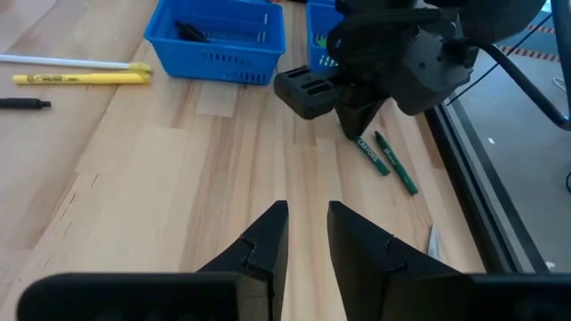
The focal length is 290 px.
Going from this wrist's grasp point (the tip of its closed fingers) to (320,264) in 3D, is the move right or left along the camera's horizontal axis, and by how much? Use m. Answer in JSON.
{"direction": "right", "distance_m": 0.022}

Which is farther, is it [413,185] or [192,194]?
[413,185]

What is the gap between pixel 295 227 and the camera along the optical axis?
0.26m

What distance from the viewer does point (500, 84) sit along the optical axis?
6.841ft

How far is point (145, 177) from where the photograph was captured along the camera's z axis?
270 mm

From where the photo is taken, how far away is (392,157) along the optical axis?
0.33 meters

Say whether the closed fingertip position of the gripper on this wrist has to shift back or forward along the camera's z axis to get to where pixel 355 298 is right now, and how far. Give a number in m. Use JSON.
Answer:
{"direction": "back", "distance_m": 0.028}

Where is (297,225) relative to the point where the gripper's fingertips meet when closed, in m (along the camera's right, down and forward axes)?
(0.003, 0.039, 0.156)

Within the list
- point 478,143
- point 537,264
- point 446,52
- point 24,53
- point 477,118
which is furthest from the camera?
point 477,118

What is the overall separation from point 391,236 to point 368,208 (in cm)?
21.9

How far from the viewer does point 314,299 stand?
230 millimetres

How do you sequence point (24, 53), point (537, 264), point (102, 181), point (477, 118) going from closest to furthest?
point (102, 181) → point (24, 53) → point (537, 264) → point (477, 118)

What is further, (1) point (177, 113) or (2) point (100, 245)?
(1) point (177, 113)

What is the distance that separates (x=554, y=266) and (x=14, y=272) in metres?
1.78

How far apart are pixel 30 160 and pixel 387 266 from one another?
0.32m

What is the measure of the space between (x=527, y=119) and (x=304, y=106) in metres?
2.29

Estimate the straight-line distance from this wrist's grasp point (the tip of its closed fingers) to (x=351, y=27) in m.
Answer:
0.17

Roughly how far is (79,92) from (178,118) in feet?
0.38

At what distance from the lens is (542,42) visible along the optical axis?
2.64m

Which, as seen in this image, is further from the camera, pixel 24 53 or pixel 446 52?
pixel 24 53

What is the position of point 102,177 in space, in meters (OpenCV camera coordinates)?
(-0.165, 0.015, 0.263)

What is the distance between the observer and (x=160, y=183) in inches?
10.60

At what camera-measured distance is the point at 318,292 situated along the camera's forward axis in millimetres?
233

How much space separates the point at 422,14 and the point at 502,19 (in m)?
0.05

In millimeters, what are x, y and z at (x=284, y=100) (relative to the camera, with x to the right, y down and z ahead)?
(1, -53, 251)

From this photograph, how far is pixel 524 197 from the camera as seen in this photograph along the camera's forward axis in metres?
1.47

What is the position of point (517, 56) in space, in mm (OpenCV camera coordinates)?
(1985, -890, 2424)
